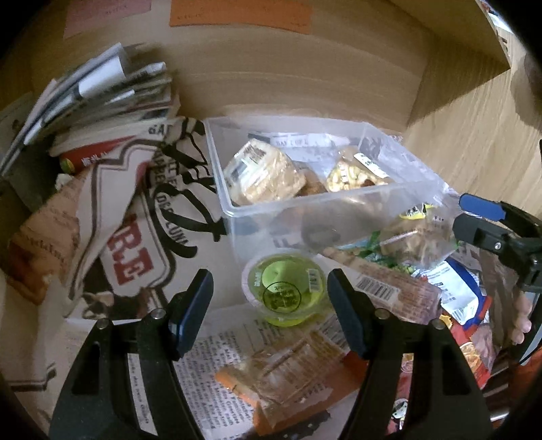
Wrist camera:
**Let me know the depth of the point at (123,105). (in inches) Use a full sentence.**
The camera is separated from the point at (123,105) by 5.7 in.

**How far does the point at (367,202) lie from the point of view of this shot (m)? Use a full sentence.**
From where the picture was taken, the point at (367,202) is about 0.159 m away.

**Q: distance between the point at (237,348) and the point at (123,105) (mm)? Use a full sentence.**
From the point at (237,348) to the point at (123,105) it is 235 mm.

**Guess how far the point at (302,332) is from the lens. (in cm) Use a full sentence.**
The point at (302,332) appears at a camera distance of 11.3 cm.

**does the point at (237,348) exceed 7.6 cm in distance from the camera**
Yes.

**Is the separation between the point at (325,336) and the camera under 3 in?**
No.

